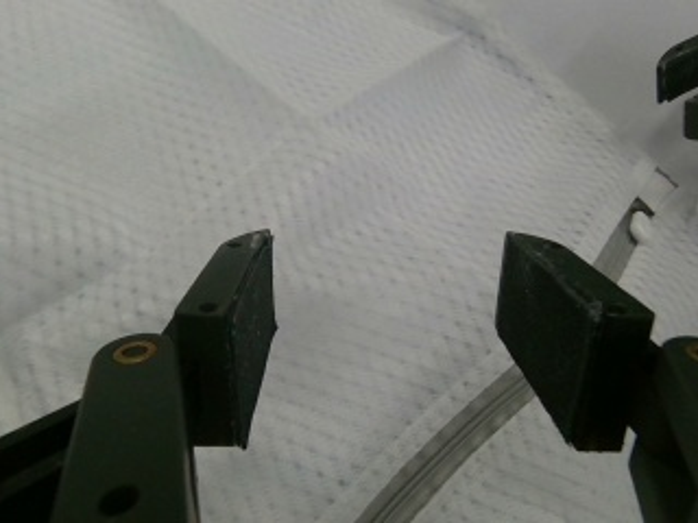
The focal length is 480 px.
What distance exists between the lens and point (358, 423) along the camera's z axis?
159 millimetres

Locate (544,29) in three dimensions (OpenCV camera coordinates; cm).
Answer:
(11.3, -13.4, 27.4)

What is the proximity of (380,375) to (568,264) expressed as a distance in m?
0.094

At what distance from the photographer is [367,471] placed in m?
0.154

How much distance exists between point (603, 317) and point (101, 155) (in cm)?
16.9

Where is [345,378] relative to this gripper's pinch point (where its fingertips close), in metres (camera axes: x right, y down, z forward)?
(-0.009, 0.038, 0.052)

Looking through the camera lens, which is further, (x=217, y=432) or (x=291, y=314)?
(x=291, y=314)

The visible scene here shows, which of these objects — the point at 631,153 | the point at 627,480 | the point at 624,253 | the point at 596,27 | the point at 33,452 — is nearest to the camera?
the point at 33,452

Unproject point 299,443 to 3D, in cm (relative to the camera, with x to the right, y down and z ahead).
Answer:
(-1.6, 5.8, 15.1)

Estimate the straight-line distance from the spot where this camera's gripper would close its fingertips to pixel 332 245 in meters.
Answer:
0.073

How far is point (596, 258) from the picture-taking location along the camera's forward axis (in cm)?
21.5

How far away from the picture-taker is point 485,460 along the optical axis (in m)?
0.166

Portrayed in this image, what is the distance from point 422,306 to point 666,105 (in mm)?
211

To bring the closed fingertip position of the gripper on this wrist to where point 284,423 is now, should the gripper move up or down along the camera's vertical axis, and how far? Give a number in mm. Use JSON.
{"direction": "down", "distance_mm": 50}

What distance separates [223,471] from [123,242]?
0.082 metres

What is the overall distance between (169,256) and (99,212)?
0.094 feet

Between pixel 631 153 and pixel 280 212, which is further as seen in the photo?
pixel 631 153

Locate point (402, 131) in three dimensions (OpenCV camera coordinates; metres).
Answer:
(0.024, -0.059, 0.214)

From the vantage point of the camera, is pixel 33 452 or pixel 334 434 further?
pixel 334 434

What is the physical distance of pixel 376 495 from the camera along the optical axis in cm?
15.2

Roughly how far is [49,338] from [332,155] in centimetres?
12.2

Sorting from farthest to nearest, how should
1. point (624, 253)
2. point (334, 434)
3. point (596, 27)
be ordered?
point (596, 27) → point (624, 253) → point (334, 434)

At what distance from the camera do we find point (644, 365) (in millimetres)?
73

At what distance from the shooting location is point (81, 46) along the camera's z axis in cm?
18.6

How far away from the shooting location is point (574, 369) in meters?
0.077

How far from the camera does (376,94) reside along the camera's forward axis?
8.58 inches

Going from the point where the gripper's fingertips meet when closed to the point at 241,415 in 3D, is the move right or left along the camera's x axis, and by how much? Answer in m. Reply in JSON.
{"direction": "left", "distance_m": 0.026}
